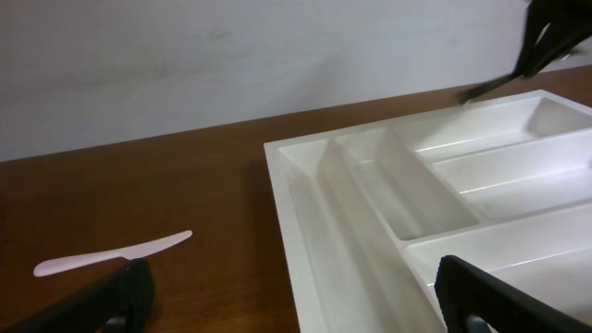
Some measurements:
the white knife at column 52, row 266 lateral position vs fingertips: 10.9 inches left
TCP to the tray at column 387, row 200 along tool axis: 9.5 inches
the tray left or right of hand: right
axial distance tip to the white knife: 7.1 inches
